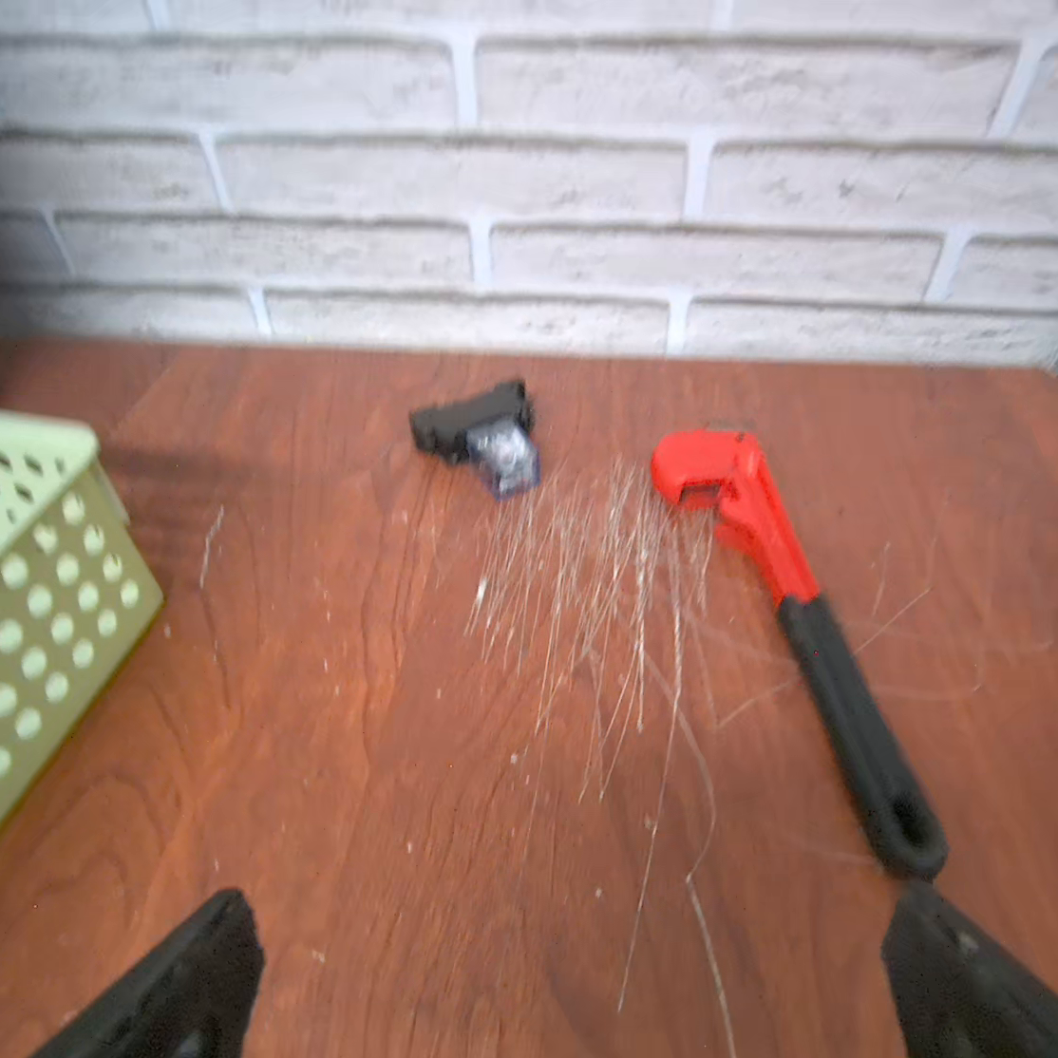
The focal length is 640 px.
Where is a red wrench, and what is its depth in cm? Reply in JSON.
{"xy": [710, 468], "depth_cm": 32.8}
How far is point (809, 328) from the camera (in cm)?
46.4
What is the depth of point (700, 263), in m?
0.441
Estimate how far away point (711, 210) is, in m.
0.419
